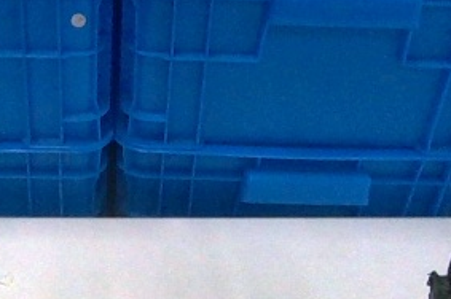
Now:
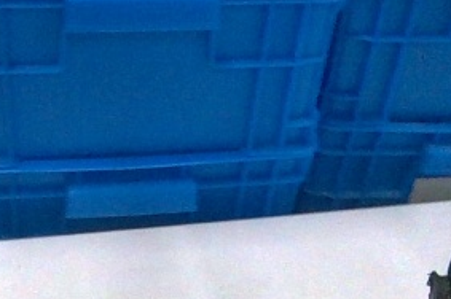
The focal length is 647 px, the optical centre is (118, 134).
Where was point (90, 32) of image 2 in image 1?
[291, 25]
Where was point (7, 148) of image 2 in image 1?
[194, 131]
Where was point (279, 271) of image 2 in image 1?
out of view
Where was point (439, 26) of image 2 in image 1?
out of view
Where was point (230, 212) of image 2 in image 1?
[397, 210]
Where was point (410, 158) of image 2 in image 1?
out of view
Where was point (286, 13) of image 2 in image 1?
out of view
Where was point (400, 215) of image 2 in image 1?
out of view
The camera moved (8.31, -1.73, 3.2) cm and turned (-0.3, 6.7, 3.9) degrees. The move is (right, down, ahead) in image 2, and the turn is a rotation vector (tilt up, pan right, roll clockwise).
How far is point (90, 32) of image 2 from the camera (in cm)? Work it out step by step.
In image 1: (291, 25)
Lens distortion: small
Corrected for the turn = (291, 25) rotated by (0.3, -6.7, -3.9) degrees = (205, 15)
Parallax in x = 205 - 90 = 115 px
Pixels from centre = 205 - 118 = 87 px
Depth = (focal length * move right - pixels from centre * move ahead) / parallax = (647 * 8.31 - 87 * 3.2) / 115 = (5376.57 - 278.4) / 115 = 5098.17 / 115 = 44.3 cm
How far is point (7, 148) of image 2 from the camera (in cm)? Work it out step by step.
In image 1: (194, 131)
Lens distortion: small
Corrected for the turn = (194, 131) rotated by (0.3, -6.7, -3.9) degrees = (118, 125)
Parallax in x = 118 - 7 = 111 px
Pixels from centre = 118 - 118 = 0 px
Depth = (focal length * move right - pixels from centre * move ahead) / parallax = (647 * 8.31 - 0 * 3.2) / 111 = (5376.57 - 0) / 111 = 5376.57 / 111 = 48.4 cm
